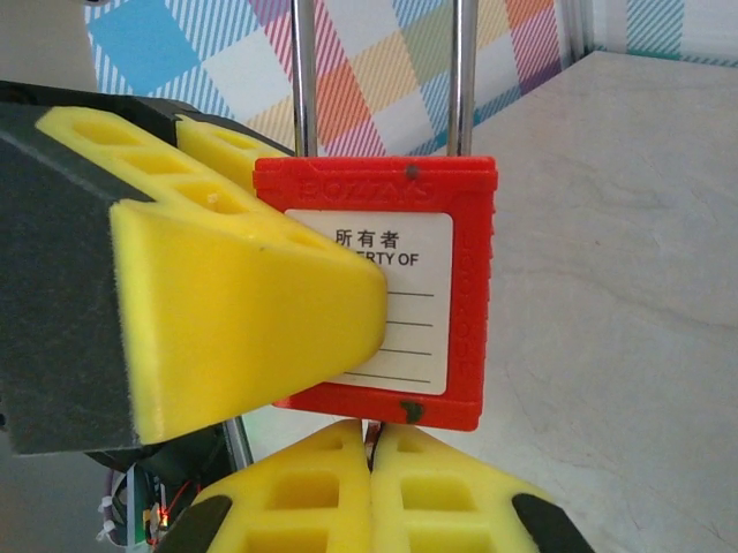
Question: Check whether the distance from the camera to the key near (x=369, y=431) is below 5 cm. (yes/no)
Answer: no

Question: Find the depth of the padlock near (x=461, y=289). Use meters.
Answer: 0.070 m

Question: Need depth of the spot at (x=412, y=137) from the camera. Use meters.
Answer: 0.727 m

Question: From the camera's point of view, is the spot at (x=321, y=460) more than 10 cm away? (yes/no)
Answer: no

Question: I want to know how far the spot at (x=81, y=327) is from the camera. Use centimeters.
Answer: 6.2 cm

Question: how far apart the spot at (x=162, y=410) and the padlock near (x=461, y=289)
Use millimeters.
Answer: 46 mm

